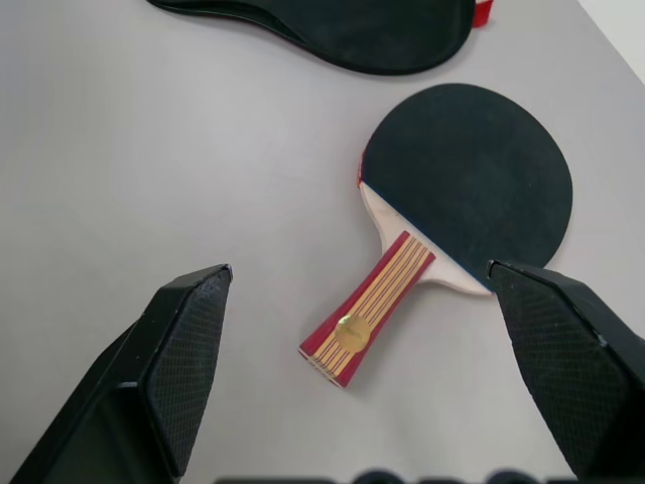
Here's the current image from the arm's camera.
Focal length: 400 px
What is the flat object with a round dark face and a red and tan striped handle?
It is a table tennis paddle.
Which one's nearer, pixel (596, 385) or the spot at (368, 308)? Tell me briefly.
pixel (596, 385)
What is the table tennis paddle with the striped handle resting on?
It is lying on a plain, light grey surface.
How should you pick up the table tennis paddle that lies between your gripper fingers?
Close your fingers on the sides of its handle and lift gently, so you don't scrape the rubber face.
